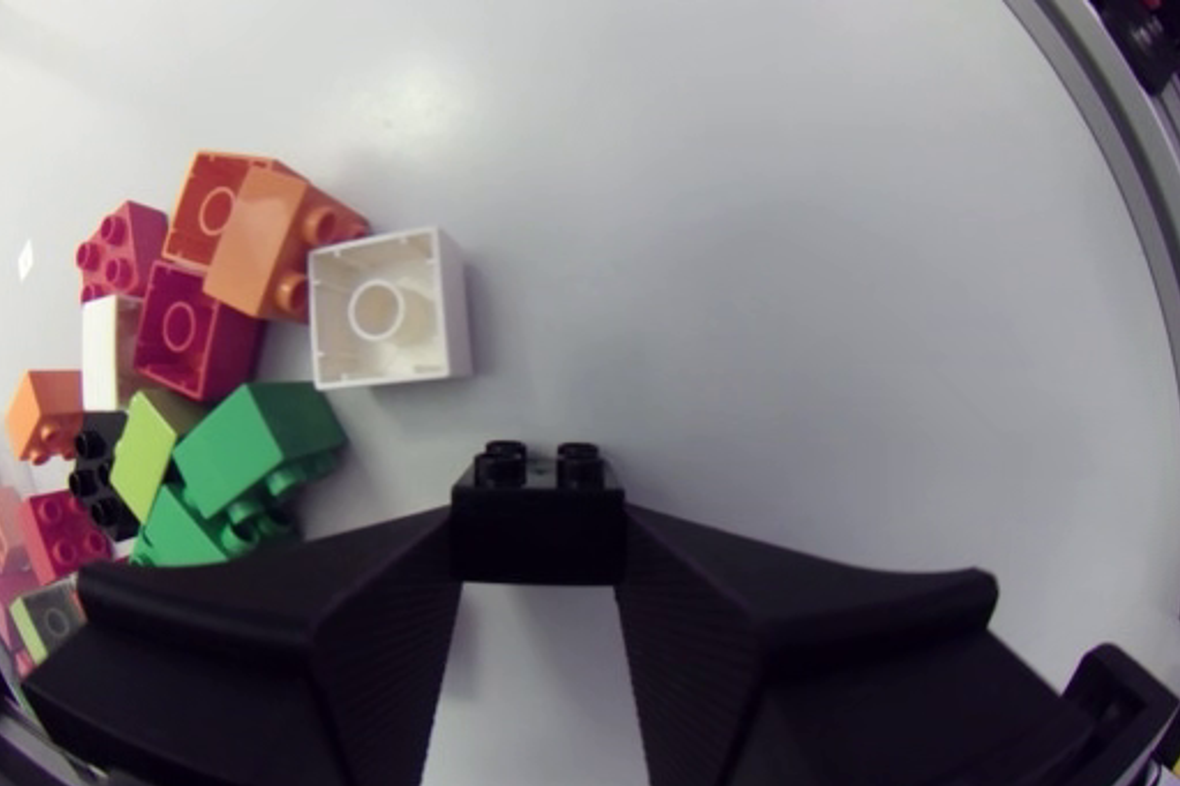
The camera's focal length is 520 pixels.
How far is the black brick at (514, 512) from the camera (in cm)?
9.8
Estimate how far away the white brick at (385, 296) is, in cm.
11.3
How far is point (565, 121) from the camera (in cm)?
12.3
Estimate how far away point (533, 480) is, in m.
0.10
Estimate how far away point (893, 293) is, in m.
0.11
